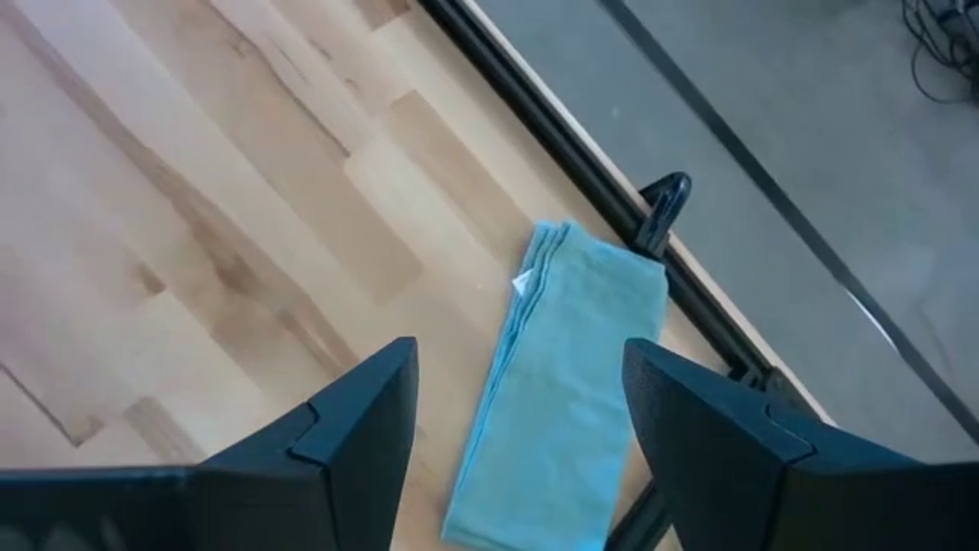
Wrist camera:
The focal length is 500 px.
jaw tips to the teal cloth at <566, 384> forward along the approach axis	21.4 cm
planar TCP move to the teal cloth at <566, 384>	right: 4.6 cm, then down: 14.7 cm
